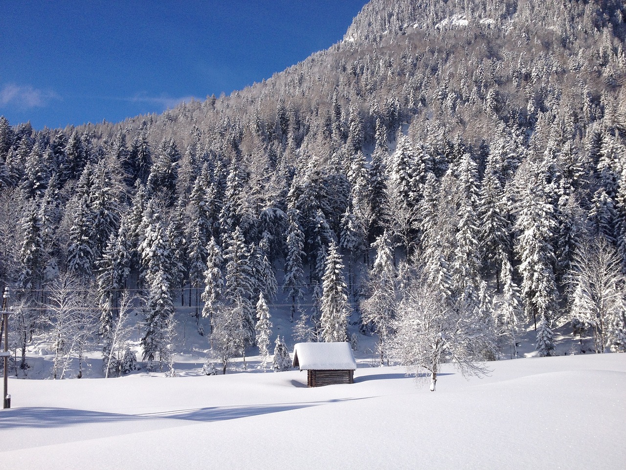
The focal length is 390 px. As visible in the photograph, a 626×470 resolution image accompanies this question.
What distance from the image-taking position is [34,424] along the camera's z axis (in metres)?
13.4

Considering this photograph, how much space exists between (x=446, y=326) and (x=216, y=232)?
41.6 meters

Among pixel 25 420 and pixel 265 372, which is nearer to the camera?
pixel 25 420

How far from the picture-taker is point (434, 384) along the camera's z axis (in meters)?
21.9

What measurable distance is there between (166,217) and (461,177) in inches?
1663

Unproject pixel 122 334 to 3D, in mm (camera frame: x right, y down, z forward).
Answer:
(-19146, 9978, 39125)

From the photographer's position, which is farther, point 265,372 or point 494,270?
point 494,270

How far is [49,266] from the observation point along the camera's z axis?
157ft

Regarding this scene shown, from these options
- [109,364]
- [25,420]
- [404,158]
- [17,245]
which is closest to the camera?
[25,420]

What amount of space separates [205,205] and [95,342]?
2246 cm

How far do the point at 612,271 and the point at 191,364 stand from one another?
44.9 m

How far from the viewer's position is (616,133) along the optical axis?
7338 centimetres

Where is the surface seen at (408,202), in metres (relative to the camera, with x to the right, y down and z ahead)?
(14.17, -4.75, 57.84)

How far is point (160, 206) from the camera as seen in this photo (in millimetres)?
63250

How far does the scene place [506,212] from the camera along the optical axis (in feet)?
167

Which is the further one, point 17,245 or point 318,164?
point 318,164

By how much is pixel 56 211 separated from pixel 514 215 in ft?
210

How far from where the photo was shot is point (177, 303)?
53156 mm

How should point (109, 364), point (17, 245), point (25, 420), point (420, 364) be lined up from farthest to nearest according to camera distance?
point (17, 245) > point (109, 364) > point (420, 364) > point (25, 420)

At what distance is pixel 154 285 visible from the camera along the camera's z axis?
4353 centimetres

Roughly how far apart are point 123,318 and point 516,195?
165 feet

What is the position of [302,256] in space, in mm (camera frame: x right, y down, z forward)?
(-1575, 3419, 61312)

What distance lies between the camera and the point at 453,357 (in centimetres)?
2261
